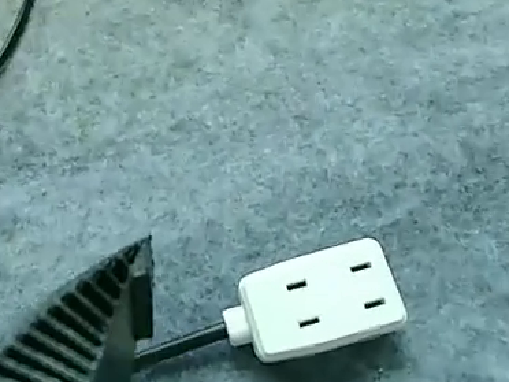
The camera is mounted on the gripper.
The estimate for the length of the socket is 2.3 inches.
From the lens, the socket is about 7.9 inches away.
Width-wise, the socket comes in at 1.2 inches.
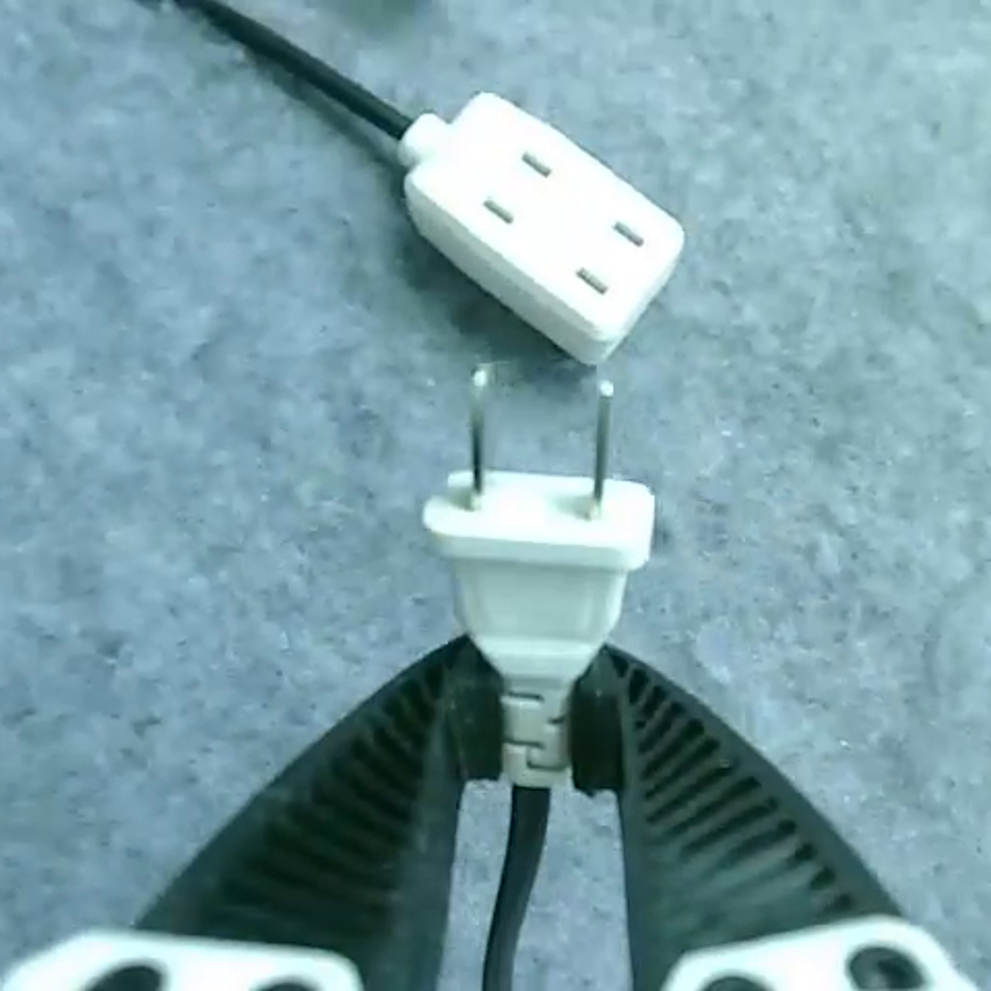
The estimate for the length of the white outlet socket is 2.2 inches.
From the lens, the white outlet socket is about 6.8 inches away.
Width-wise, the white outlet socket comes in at 1.2 inches.
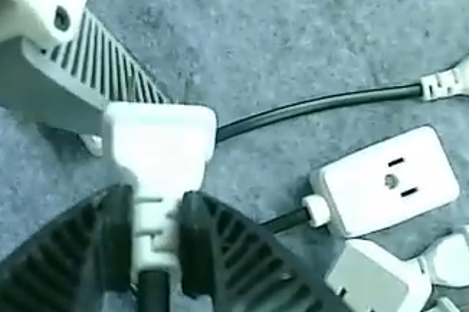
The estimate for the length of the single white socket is 2.0 inches.
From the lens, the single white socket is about 9.6 inches away.
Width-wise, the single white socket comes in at 1.2 inches.
